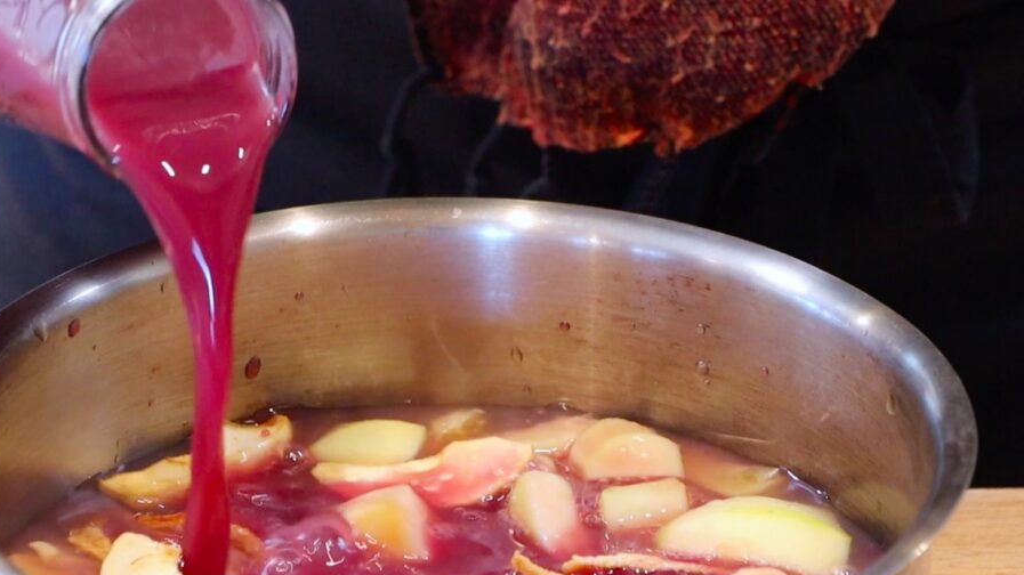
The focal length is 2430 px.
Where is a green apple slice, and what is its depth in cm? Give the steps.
Location: (762, 534)
Edge pixels: (663, 527), (847, 543)
Size in the image = √((847 - 663)² + (543 - 527)²) = 185 px
Physical size ≈ 4.5 cm
Depth = focal length × physical size / size in the image = 2430 × 4.5 / 185 = 59.1 cm
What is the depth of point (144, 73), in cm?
55.2
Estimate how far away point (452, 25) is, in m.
0.679
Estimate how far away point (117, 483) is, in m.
0.620
